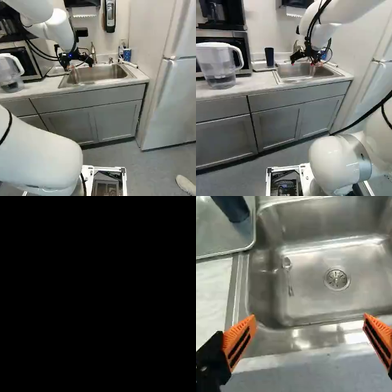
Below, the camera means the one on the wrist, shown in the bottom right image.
**Not the length, the width: how wide is the drain near 336,279, in cm?**
9.5 cm.

**How far does the camera sit from the spoon near 289,275, in cm?**
54.2 cm.

